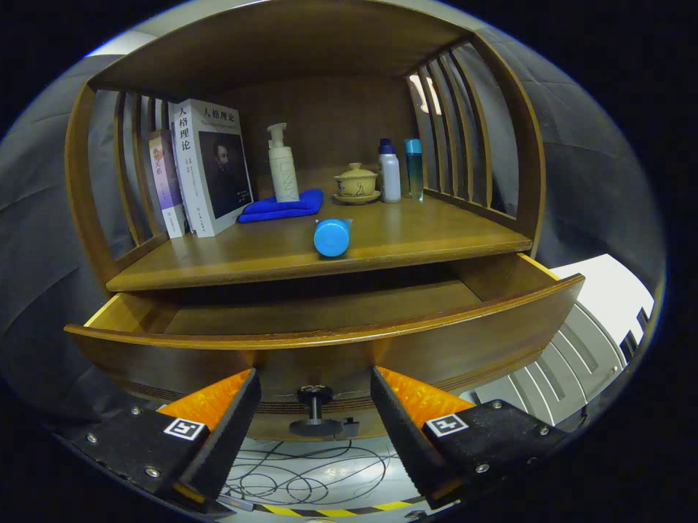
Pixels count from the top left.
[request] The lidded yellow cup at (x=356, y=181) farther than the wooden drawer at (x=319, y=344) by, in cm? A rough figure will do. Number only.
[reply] 26
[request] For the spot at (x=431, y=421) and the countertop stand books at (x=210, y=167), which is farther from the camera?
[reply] countertop stand books at (x=210, y=167)
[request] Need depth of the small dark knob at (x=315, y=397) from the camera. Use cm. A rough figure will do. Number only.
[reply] 12
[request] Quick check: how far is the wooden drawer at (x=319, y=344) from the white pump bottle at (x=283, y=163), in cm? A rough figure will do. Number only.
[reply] 36
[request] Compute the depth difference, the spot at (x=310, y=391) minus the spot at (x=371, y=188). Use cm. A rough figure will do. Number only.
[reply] -27
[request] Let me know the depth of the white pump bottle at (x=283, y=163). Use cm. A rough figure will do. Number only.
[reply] 37
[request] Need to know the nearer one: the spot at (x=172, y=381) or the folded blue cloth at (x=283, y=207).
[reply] spot at (x=172, y=381)
